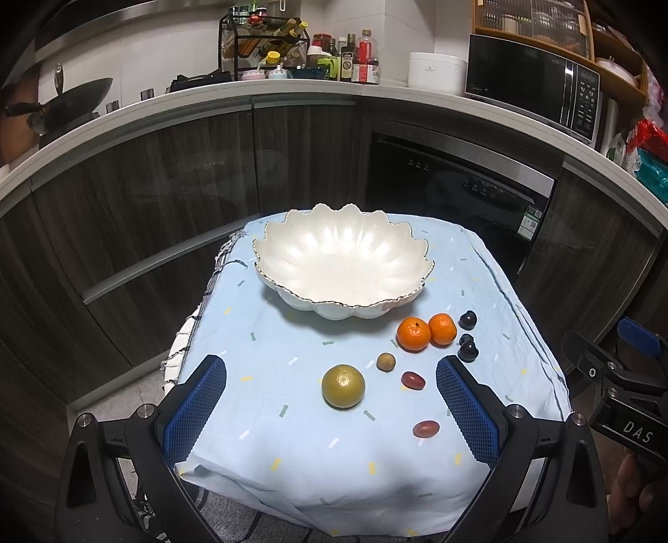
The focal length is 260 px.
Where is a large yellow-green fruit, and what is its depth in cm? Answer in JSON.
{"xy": [344, 385], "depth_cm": 24.7}
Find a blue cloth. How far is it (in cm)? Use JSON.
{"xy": [272, 447], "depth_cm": 22.4}
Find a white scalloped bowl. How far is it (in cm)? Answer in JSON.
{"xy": [339, 265], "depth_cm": 45.6}
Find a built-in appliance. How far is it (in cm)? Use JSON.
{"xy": [423, 172], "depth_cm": 66.5}
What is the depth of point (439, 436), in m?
0.231
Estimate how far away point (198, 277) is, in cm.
67.7
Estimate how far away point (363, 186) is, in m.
0.877
